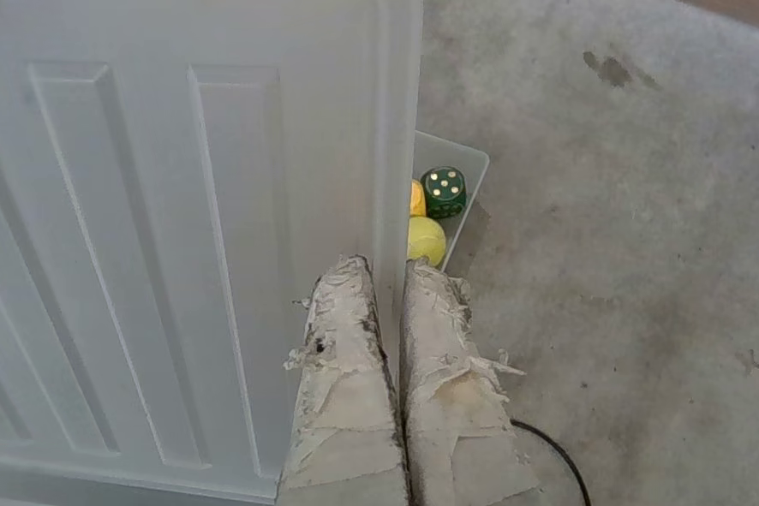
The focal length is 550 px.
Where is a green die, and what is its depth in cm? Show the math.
Position in the image: (444, 181)
Edge pixels: (440, 167), (449, 216)
Size in the image = √((449 - 440)² + (216 - 167)²) = 50 px
Real size ≈ 5.9 cm
Depth = focal length × real size / size in the image = 550 × 5.9 / 50 = 64.9 cm
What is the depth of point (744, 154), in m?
0.690
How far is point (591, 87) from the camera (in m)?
0.736
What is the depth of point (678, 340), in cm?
62.8
